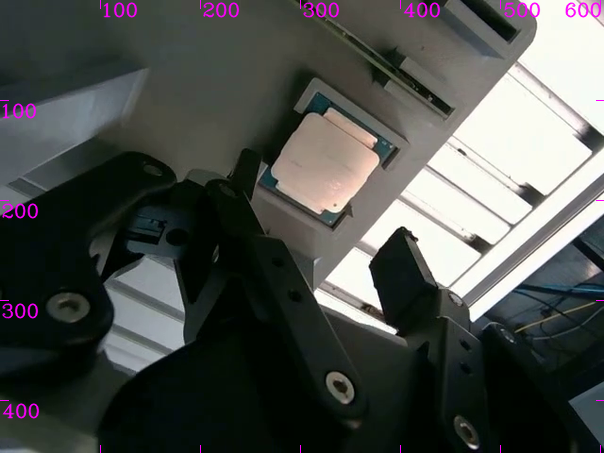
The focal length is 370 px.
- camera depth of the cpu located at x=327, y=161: 18.2 centimetres
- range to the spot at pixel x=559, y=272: 122.3 centimetres
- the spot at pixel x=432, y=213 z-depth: 22.0 centimetres
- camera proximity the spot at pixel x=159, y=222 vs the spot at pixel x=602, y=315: The spot at pixel x=159, y=222
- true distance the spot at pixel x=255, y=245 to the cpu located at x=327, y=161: 10.3 centimetres
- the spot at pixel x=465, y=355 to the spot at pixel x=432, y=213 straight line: 14.3 centimetres
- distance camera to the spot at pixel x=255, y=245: 8.8 centimetres
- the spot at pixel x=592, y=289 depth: 123.7 centimetres
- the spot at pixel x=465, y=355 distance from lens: 8.8 centimetres
